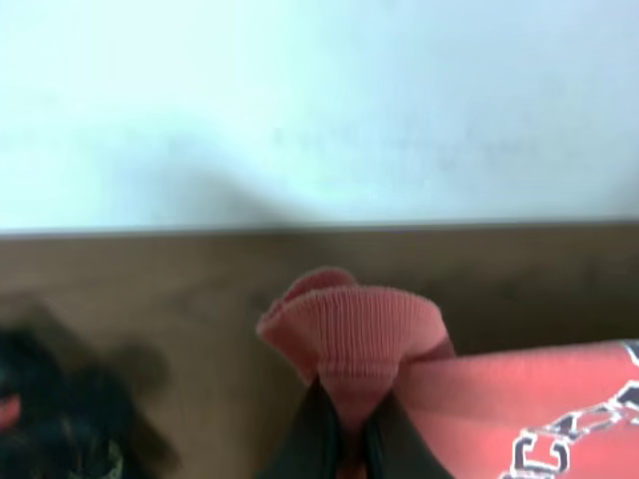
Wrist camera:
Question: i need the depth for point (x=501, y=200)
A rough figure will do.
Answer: roughly 0.56 m

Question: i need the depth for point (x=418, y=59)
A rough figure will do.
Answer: roughly 0.39 m

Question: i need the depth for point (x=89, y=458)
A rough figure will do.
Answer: roughly 0.31 m

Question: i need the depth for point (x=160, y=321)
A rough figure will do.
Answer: roughly 0.47 m

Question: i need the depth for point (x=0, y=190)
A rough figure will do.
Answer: roughly 0.47 m

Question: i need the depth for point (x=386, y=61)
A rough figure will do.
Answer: roughly 0.39 m

